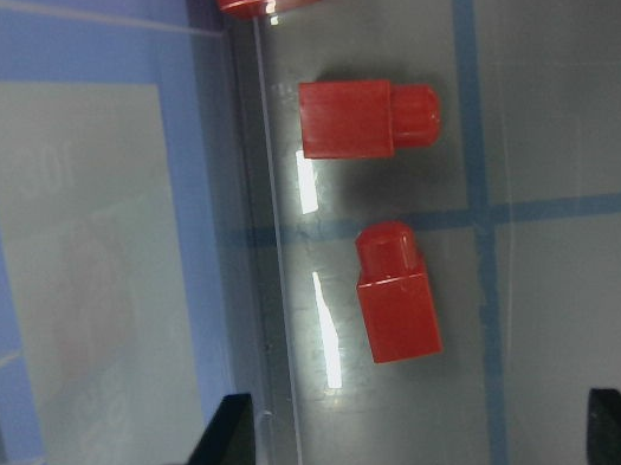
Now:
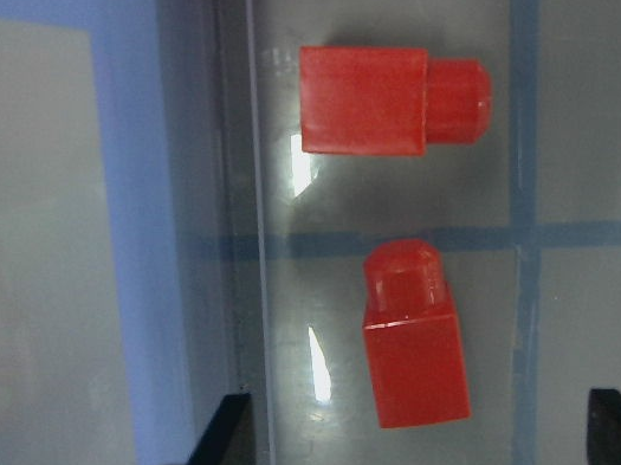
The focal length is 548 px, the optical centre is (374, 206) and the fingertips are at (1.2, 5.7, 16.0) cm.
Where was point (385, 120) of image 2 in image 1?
[362, 132]
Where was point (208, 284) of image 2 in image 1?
[240, 266]
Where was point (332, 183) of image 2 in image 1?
[329, 183]
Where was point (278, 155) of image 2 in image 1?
[287, 163]
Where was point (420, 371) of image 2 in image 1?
[401, 317]
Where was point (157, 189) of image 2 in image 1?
[202, 193]
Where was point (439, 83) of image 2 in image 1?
[400, 103]
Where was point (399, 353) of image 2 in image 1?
[384, 305]
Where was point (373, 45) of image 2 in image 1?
[350, 79]
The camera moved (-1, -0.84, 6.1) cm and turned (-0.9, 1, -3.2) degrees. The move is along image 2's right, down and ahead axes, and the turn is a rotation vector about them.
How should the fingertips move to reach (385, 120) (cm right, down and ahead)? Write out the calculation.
Same point in image 1: (362, 132)
Lens distortion: small
Without the rotation = (362, 132) rotated by (0.9, -1, 3.2) degrees = (357, 122)
Parallax in x = 357 - 385 = -28 px
Pixels from centre = 357 - 374 = -17 px
Depth = (focal length × move right - pixels from centre × move ahead) / parallax = (548 × (-1) - (-17) × 6.1) / (-28) = (-548 - (-103.7)) / (-28) = -444.3 / (-28) = 15.9 cm
Right of the camera = (x - centre x) × depth / focal length = (385 - 374) × 15.9 / 548 = 0.3 cm
Down from the camera = (y - centre y) × depth / focal length = (120 - 206) × 15.9 / 548 = -2.5 cm
From the fingertips = (right, down, depth) - fingertips = (0.3, -2.5, 15.9) - (1.2, 5.7, 16.0) = (-0.9, -8.2, -0.1) cm
Is that point where the fingertips would close? no
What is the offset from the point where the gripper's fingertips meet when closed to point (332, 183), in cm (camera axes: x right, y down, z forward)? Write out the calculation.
Same point in image 1: (329, 183)
Lens distortion: small
Without the rotation = (329, 183) rotated by (0.9, -1, 3.2) degrees = (321, 172)
Parallax in x = 321 - 332 = -11 px
Pixels from centre = 321 - 374 = -53 px
Depth = (focal length × move right - pixels from centre × move ahead) / parallax = (548 × (-1) - (-53) × 6.1) / (-11) = (-548 - (-323.3)) / (-11) = -224.7 / (-11) = 20.4 cm
Right of the camera = (x - centre x) × depth / focal length = (332 - 374) × 20.4 / 548 = -1.6 cm
Down from the camera = (y - centre y) × depth / focal length = (183 - 206) × 20.4 / 548 = -0.9 cm
From the fingertips = (right, down, depth) - fingertips = (-1.6, -0.9, 20.4) - (1.2, 5.7, 16.0) = (-2.8, -6.6, 4.4) cm
Is that point where the fingertips would close? no
